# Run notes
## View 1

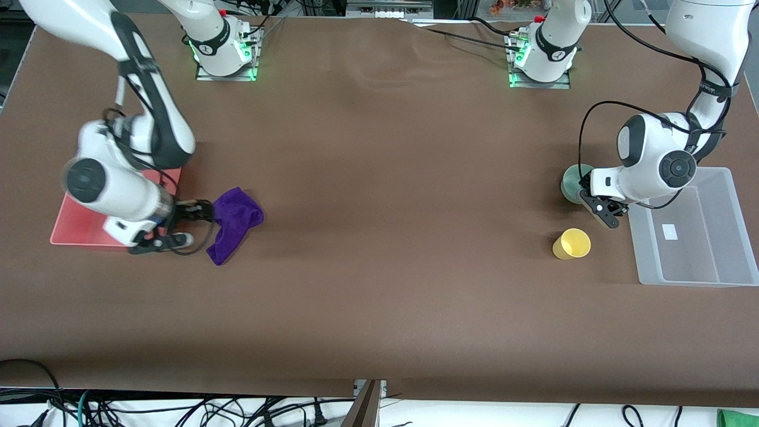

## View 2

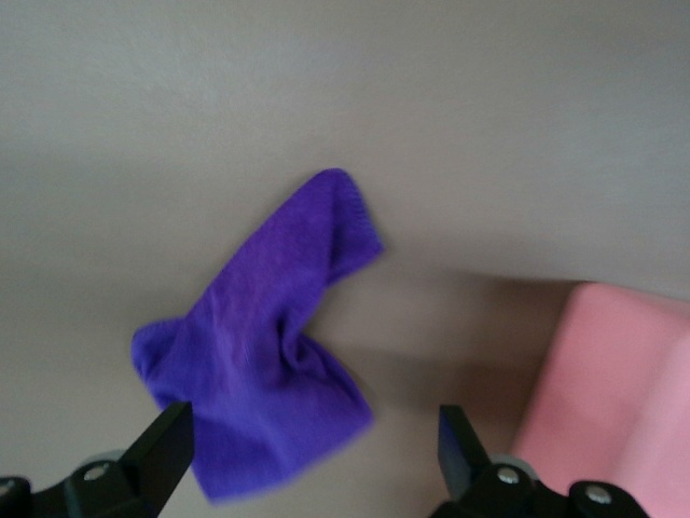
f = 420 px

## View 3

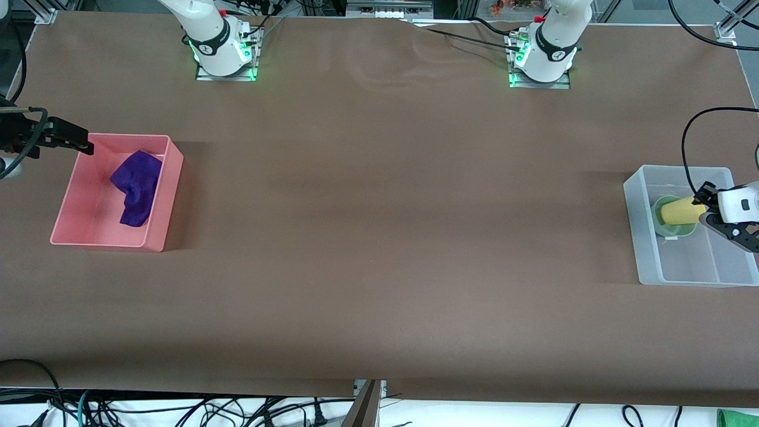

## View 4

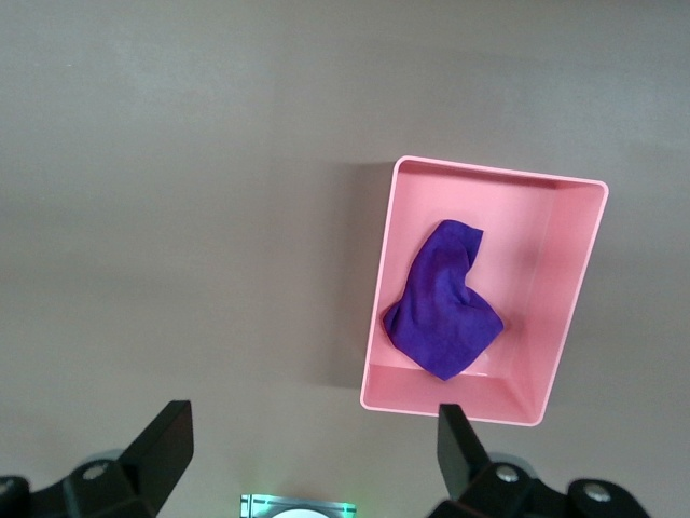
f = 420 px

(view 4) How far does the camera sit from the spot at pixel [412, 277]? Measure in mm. The spot at pixel [412, 277] is at a depth of 585mm.
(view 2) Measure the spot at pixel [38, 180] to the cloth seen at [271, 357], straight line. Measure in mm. The direct distance between the spot at pixel [38, 180] and the cloth seen at [271, 357] works out to 179mm.
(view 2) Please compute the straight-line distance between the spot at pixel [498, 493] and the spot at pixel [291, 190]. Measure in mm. The distance separating the spot at pixel [498, 493] and the spot at pixel [291, 190] is roughly 195mm.
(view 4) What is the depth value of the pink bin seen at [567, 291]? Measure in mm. Looking through the camera, the pink bin seen at [567, 291] is about 506mm away.
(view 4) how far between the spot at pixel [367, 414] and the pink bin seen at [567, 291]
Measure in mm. As the crow flies, the spot at pixel [367, 414] to the pink bin seen at [567, 291] is 352mm.
